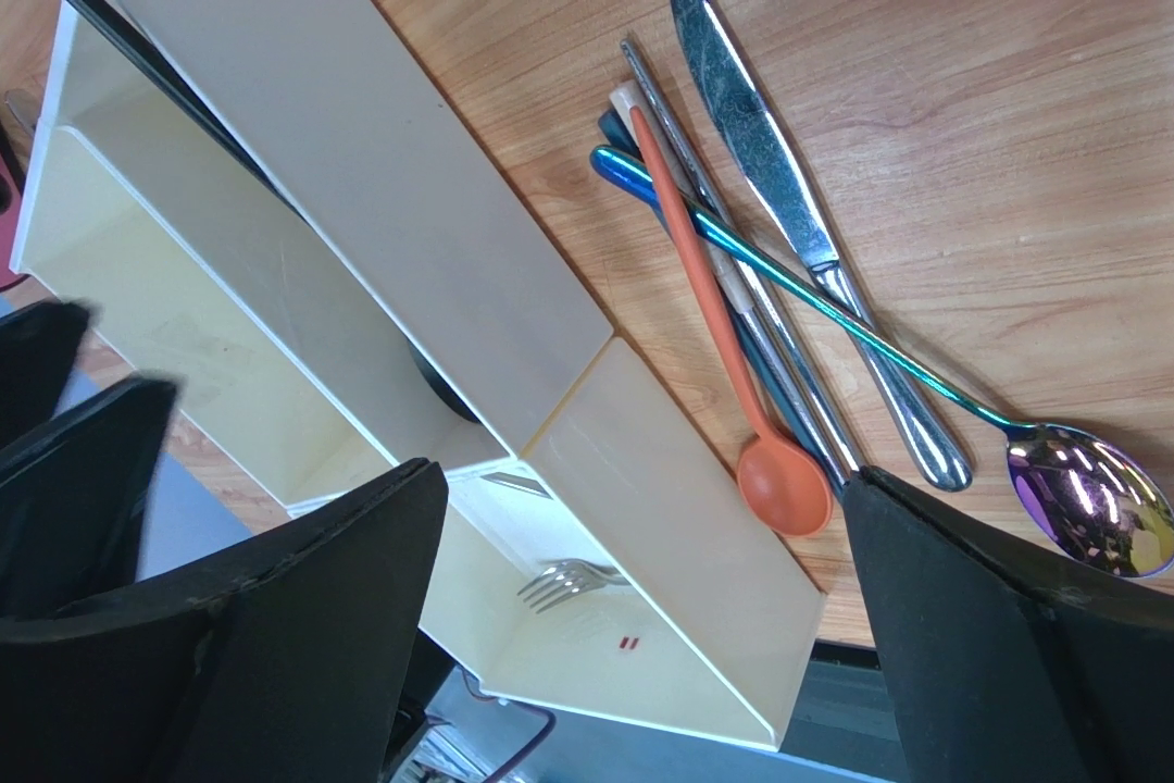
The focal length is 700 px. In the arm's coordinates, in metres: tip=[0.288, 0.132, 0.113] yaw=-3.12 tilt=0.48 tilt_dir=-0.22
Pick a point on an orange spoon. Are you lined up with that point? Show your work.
Orange spoon: at (781, 485)
Going straight down, the gripper lands at: (788, 246)
Gap right in the picture ≈ 0.013 m
Gap up in the picture ≈ -0.103 m
Picture right, in the arm's axes = (cos(yaw), sin(yaw)) = (cos(-3.12), sin(-3.12)) = (-1.000, -0.022)
Picture up, in the arm's axes = (-sin(yaw), cos(yaw)) = (0.022, -1.000)
Move = gap right × picture right + gap up × picture up = 0.013 × (-1.000, -0.022) + (-0.103) × (0.022, -1.000) = (-0.015, 0.103) m
Goal = tip + move = (0.288, 0.132) + (-0.015, 0.103) = (0.273, 0.235) m
Distance to move = √((-0.015)² + 0.103²) = 0.104 m
Lined up (within 0.02 m)? 0.104 ≥ 0.02, so no
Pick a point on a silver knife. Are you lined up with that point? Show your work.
Silver knife: at (773, 164)
Going straight down, the gripper lands at: (788, 246)
Gap right in the picture ≈ -0.007 m
Gap up in the picture ≈ 0.024 m
Picture right, in the arm's axes = (cos(yaw), sin(yaw)) = (cos(-3.12), sin(-3.12)) = (-1.000, -0.022)
Picture up, in the arm's axes = (-sin(yaw), cos(yaw)) = (0.022, -1.000)
Move = gap right × picture right + gap up × picture up = -0.007 × (-1.000, -0.022) + 0.024 × (0.022, -1.000) = (0.008, -0.024) m
Goal = tip + move = (0.288, 0.132) + (0.008, -0.024) = (0.296, 0.108) m
Distance to move = √(0.008² + (-0.024)²) = 0.025 m
Lined up (within 0.02 m)? 0.025 ≥ 0.02, so no
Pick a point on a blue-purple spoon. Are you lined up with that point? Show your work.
Blue-purple spoon: at (1093, 498)
Going straight down, the gripper lands at: (788, 246)
Gap right in the picture ≈ 0.104 m
Gap up in the picture ≈ -0.049 m
Picture right, in the arm's axes = (cos(yaw), sin(yaw)) = (cos(-3.12), sin(-3.12)) = (-1.000, -0.022)
Picture up, in the arm's axes = (-sin(yaw), cos(yaw)) = (0.022, -1.000)
Move = gap right × picture right + gap up × picture up = 0.104 × (-1.000, -0.022) + (-0.049) × (0.022, -1.000) = (-0.105, 0.047) m
Goal = tip + move = (0.288, 0.132) + (-0.105, 0.047) = (0.183, 0.179) m
Distance to move = √((-0.105)² + 0.047²) = 0.115 m
Lined up (within 0.02 m)? 0.115 ≥ 0.02, so no
